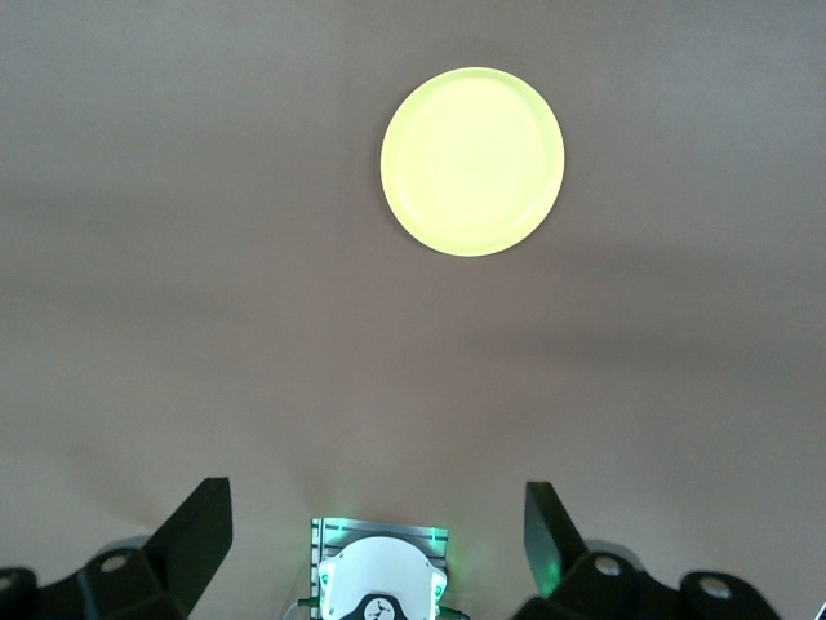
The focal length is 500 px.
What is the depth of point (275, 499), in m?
0.693
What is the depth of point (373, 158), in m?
0.519
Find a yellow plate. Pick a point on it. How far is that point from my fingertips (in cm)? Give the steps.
Where the fingertips would meet: at (383, 493), depth ≈ 16.4 cm
Yellow plate: at (471, 149), depth ≈ 51.1 cm
Ahead = object depth − fingertip depth = 51.1 − 16.4 = 34.7 cm
Right of the fingertips ≈ 6.8 cm
Down from the fingertips ≈ -22.6 cm
Straight-line distance = √(ahead² + right² + down²) = √(34.7² + 6.8² + (-22.6)²) = 42.0 cm
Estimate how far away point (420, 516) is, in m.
0.696
